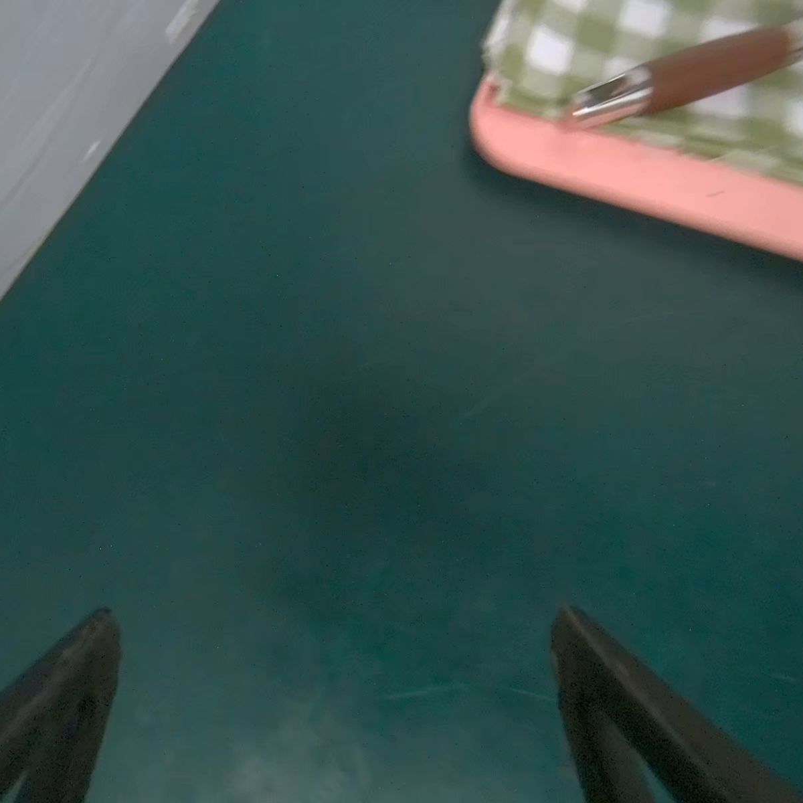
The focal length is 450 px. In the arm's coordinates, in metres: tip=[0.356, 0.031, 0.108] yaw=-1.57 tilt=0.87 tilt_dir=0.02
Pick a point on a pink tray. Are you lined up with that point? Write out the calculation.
Pink tray: pixel (512, 135)
Going straight down, the gripper lands at: (341, 619)
Gap right in the image ≈ 0.099 m
Gap up in the image ≈ 0.233 m
Image right, in the arm's axes = (cos(yaw), sin(yaw)) = (cos(-1.57), sin(-1.57)) = (0.001, -1.000)
Image up, in the arm's axes = (-sin(yaw), cos(yaw)) = (1.000, 0.001)
Move = gap right · image right + gap up · image up = 0.099 · (0.001, -1.000) + 0.233 · (1.000, 0.001) = (0.233, -0.099) m
Goal = tip + move = (0.356, 0.031) + (0.233, -0.099) = (0.589, -0.068) m
Distance to move = √(0.233² + (-0.099)²) = 0.253 m
Lined up (within 0.02 m)? 0.253 ≥ 0.02, so no
